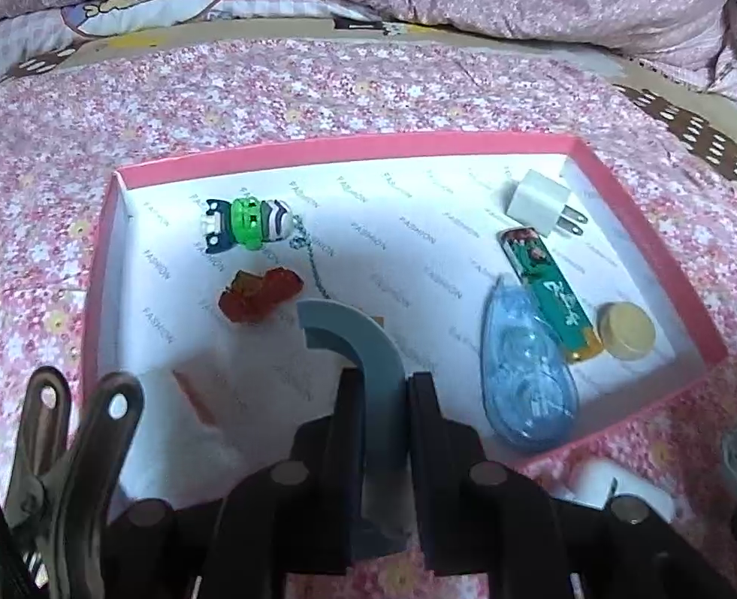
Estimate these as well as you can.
pixel 445,494 z distance from camera (inches):
3.1
estimated depth of the round yellow cap (inches):
8.0
3D distance between the blue correction tape at 523,376 and pixel 69,465 (inches):
6.6
range to the pink box at 661,270 (inches):
8.6
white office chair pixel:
White office chair not visible.
